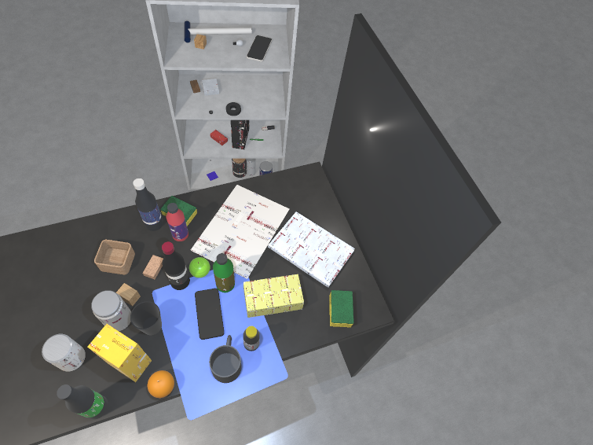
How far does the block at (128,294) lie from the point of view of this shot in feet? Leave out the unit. 4.2
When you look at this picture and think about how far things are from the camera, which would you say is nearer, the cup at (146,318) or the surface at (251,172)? cup at (146,318)
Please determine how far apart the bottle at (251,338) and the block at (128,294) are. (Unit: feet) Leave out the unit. 1.3
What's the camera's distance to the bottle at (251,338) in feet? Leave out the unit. 3.9
